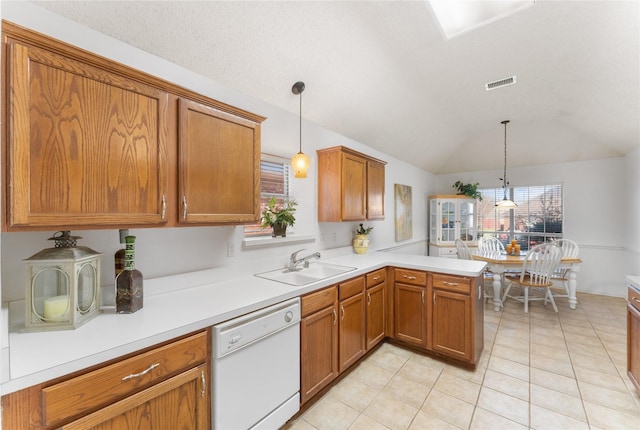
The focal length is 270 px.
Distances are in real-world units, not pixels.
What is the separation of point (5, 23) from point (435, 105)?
394cm

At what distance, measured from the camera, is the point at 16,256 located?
4.23 ft

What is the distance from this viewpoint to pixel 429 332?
2646mm

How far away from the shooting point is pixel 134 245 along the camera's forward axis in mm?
1550

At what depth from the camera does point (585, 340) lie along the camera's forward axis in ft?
9.95

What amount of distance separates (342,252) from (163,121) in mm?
2438

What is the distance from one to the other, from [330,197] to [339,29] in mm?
1508

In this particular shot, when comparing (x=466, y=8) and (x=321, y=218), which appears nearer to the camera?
(x=466, y=8)

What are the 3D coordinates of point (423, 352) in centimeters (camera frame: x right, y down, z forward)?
(106, 141, 277)

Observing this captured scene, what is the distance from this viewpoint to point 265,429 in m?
1.60

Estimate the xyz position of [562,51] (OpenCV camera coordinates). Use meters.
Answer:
(2.33, -1.57, 2.60)

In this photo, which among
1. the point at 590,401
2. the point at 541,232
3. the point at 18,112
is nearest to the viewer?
the point at 18,112

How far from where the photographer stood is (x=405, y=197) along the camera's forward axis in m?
4.96

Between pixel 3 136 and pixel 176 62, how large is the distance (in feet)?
3.84

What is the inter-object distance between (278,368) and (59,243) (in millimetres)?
1342

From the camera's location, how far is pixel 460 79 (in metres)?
3.13

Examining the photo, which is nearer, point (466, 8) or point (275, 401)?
point (275, 401)

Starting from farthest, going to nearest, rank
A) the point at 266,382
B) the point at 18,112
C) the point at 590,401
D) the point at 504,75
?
1. the point at 504,75
2. the point at 590,401
3. the point at 266,382
4. the point at 18,112

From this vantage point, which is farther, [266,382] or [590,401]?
[590,401]

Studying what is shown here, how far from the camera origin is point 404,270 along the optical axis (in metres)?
2.81

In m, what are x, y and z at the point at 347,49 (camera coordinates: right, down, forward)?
(0.24, -1.42, 2.32)

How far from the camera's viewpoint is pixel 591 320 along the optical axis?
11.8ft

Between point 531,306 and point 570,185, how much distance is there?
255 centimetres
